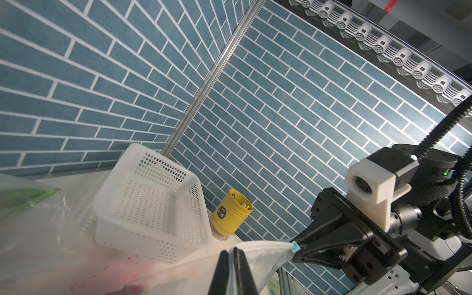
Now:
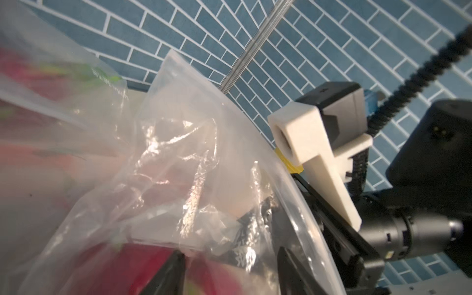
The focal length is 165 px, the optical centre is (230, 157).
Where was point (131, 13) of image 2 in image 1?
[65, 113]
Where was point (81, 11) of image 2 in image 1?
[5, 123]
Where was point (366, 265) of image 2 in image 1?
moved
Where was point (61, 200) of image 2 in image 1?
out of view
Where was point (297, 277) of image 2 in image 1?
on the gripper
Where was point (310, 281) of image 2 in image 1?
on the gripper
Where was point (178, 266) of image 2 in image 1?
on the gripper
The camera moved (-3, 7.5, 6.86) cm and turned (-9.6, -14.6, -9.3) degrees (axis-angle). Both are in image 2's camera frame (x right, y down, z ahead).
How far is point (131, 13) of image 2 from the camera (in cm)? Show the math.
Match in image 1: (65, 113)
Lens distortion: small, but non-square pixels can throw off triangulation
Estimated depth ≈ 34.4 cm
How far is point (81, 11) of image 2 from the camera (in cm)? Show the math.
Match in image 1: (5, 123)
Lens distortion: small, but non-square pixels can throw off triangulation
Estimated depth ≈ 29.6 cm
